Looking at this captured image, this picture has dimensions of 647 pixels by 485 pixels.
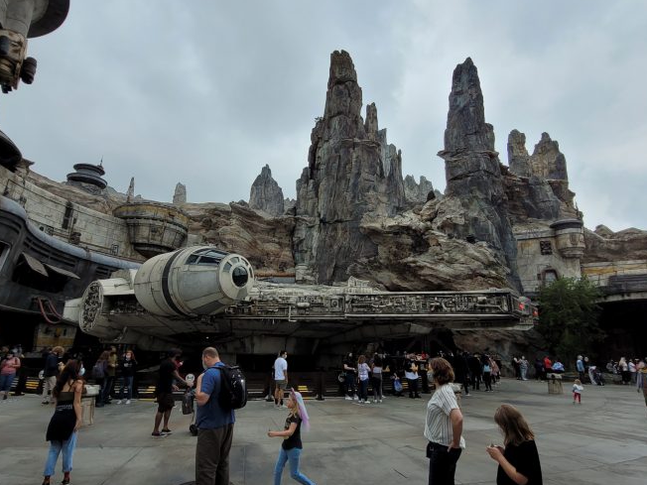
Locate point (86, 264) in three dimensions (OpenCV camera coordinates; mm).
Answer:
(-19454, 1749, 33958)

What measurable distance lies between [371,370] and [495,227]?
3457 centimetres

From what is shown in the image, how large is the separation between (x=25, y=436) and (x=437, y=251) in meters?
34.8

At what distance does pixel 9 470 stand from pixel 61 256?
2927 centimetres

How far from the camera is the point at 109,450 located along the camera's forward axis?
314 inches

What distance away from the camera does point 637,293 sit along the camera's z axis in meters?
35.7

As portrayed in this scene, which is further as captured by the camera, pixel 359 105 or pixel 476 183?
pixel 359 105

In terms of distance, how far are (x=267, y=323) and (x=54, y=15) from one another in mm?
24400

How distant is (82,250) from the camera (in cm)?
3371

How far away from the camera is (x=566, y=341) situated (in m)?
34.1

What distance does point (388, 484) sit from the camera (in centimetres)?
602

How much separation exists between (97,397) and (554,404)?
17.3m

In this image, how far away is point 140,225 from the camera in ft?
138

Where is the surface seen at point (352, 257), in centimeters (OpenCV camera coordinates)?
(401, 190, 5431)

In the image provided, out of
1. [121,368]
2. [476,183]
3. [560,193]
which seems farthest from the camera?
[560,193]

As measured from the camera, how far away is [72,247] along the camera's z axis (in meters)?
32.8

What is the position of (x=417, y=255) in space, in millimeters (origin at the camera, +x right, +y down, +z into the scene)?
(9332, 1213, 40236)

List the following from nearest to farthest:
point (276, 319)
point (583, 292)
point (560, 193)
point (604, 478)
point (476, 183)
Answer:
point (604, 478), point (276, 319), point (583, 292), point (476, 183), point (560, 193)

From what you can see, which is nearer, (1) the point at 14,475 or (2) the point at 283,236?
(1) the point at 14,475

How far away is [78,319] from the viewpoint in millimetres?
23449

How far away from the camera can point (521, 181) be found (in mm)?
57199

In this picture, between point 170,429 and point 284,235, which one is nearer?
point 170,429

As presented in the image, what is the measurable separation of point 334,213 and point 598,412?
48851 mm
